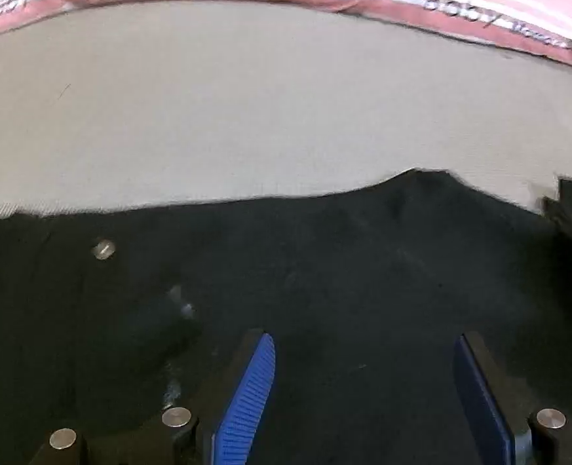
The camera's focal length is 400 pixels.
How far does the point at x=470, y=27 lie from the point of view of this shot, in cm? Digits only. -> 39.5
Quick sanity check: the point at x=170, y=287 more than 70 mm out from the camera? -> Yes
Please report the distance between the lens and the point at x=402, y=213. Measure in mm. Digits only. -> 228
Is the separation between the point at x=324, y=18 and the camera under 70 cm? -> Yes
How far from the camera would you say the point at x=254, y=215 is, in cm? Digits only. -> 22.4
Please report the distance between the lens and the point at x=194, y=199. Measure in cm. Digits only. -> 25.0
